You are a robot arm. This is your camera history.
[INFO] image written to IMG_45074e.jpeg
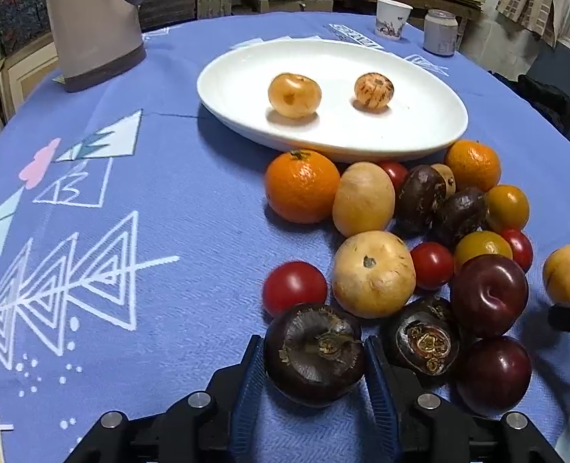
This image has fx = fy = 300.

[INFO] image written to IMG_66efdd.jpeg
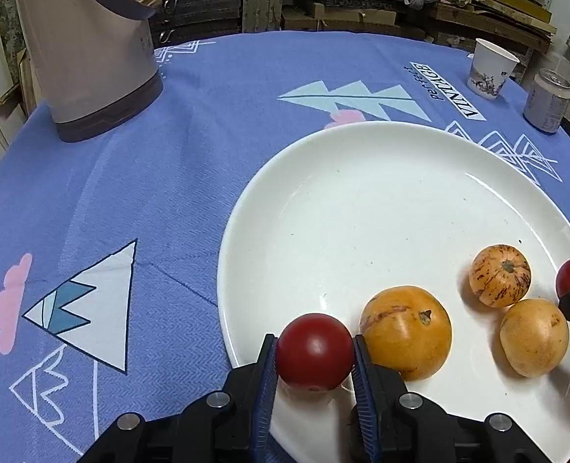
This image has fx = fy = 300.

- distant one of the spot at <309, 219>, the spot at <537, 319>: the spot at <309, 219>
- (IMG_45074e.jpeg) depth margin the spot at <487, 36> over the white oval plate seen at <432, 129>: 93.2cm
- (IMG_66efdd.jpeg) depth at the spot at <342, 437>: 10.4cm
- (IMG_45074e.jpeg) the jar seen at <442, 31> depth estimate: 42.0cm
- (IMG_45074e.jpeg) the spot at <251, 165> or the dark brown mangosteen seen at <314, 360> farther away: the spot at <251, 165>
